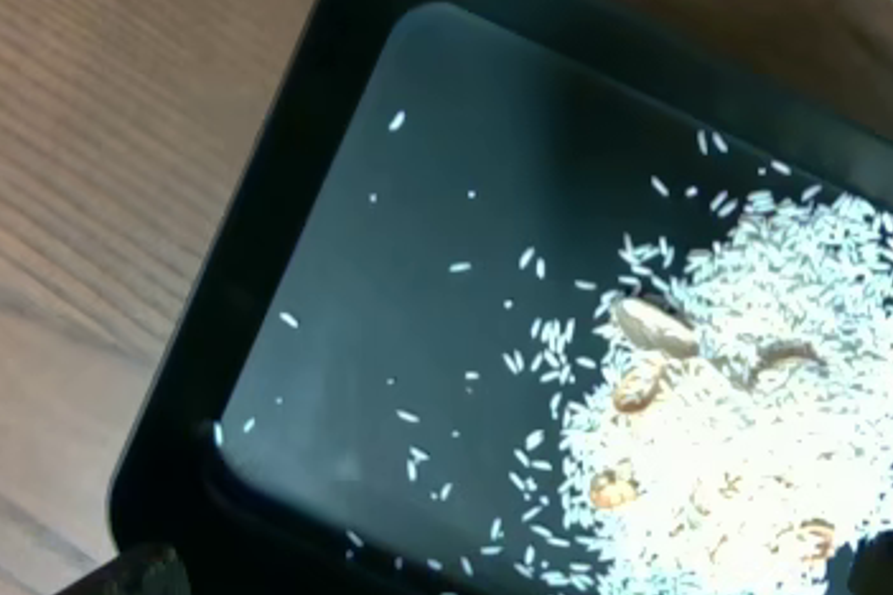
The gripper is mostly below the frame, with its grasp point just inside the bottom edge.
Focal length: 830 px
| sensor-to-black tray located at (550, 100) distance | 9.4 inches |
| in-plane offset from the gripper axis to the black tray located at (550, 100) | right 0.4 inches and up 0.6 inches |
